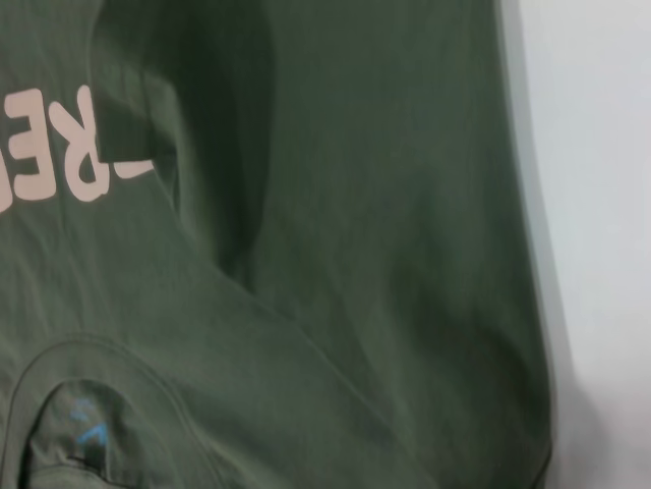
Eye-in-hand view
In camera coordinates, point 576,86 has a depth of 6.7 inches.
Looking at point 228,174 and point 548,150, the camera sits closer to point 548,150.
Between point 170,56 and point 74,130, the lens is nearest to point 170,56.
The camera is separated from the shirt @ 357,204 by 8.2 inches.
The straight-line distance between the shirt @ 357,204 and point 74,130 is 6.2 inches.
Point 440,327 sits 7.8 inches from the camera.
